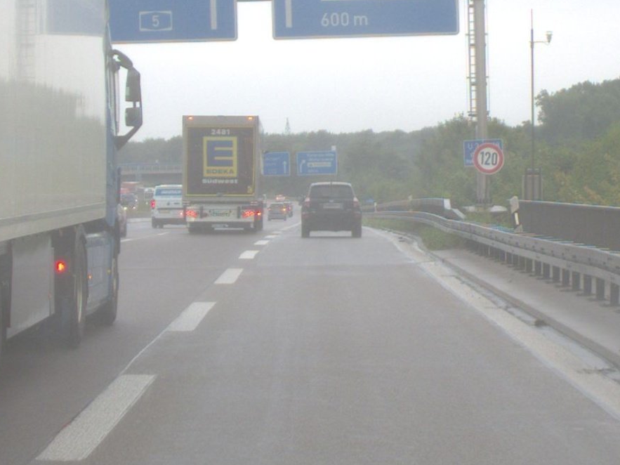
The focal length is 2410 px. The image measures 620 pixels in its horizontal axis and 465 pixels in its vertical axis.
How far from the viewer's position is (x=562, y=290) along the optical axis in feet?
102

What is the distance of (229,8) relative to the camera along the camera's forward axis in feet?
255

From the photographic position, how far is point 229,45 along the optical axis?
77713 millimetres

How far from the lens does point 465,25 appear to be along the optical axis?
77519 mm
